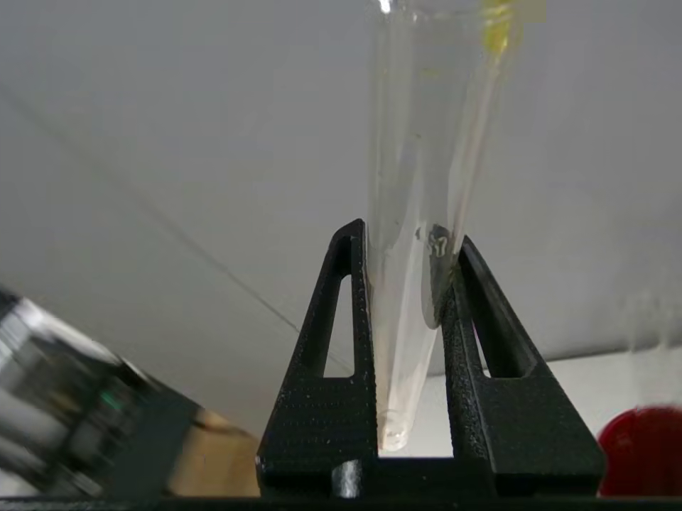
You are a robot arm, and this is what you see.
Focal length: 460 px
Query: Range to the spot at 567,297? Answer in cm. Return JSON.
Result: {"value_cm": 37.7}
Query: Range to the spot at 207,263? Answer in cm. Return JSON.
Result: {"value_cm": 47.4}
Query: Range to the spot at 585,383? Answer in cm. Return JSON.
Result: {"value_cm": 40.7}
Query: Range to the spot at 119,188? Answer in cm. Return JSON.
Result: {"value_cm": 42.3}
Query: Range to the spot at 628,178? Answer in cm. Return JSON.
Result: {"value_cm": 28.4}
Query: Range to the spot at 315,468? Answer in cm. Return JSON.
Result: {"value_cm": 6.7}
